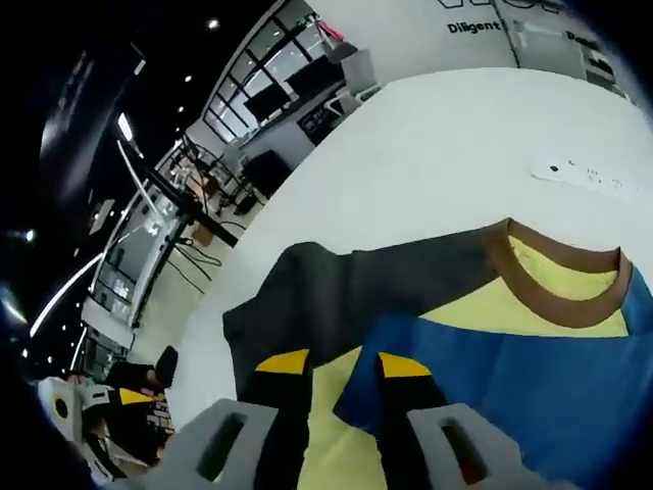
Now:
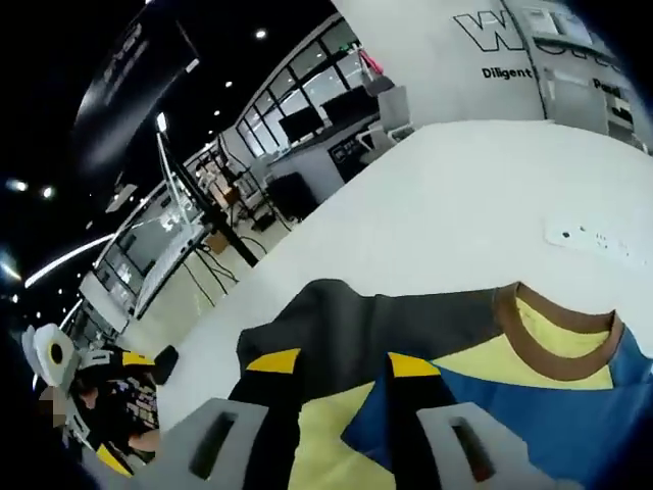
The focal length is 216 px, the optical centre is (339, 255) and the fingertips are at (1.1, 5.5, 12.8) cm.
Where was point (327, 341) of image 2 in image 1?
[307, 308]
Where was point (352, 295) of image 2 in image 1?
[328, 256]
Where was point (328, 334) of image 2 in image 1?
[307, 300]
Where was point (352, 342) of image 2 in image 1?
[333, 305]
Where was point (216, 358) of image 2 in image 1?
[211, 348]
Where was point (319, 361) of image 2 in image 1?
[301, 331]
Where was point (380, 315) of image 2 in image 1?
[359, 273]
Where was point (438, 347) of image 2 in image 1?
[429, 299]
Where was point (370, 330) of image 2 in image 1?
[351, 290]
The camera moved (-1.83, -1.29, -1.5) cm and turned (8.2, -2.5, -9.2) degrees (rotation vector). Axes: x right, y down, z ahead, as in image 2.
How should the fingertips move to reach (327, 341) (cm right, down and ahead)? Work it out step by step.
Same point in image 1: (307, 308)
Lens distortion: small
Corrected for the turn = (307, 308) rotated by (-8.2, 2.5, 9.2) degrees = (304, 336)
Parallax in x = 304 - 327 = -23 px
Pixels from centre = 304 - 339 = -35 px
Depth = (focal length * move right - pixels from centre * move ahead) / parallax = (216 * (-1.83) - (-35) * (-1.5)) / (-23) = (-395.28 - 52.5) / (-23) = -447.78 / (-23) = 19.5 cm
Right of the camera ≈ -1.2 cm
Down from the camera ≈ 8.3 cm
From the fingertips = (right, down, depth) - fingertips = (-1.2, 8.3, 19.5) - (1.1, 5.5, 12.8) = (-2.3, 2.8, 6.7) cm
Would closing now pinch that exact spot? no
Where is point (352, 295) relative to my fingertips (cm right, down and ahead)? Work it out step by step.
Same point in image 1: (328, 256)
Lens distortion: small
Corrected for the turn = (328, 256) rotated by (-8.2, 2.5, 9.2) degrees = (335, 286)
Parallax in x = 335 - 352 = -17 px
Pixels from centre = 335 - 339 = -4 px
Depth = (focal length * move right - pixels from centre * move ahead) / parallax = (216 * (-1.83) - (-4) * (-1.5)) / (-17) = (-395.28 - 6) / (-17) = -401.28 / (-17) = 23.6 cm
Right of the camera ≈ 1.5 cm
Down from the camera ≈ 4.5 cm
From the fingertips = (right, down, depth) - fingertips = (1.5, 4.5, 23.6) - (1.1, 5.5, 12.8) = (0.4, -1.0, 10.8) cm
Would closing now pinch that exact spot? no
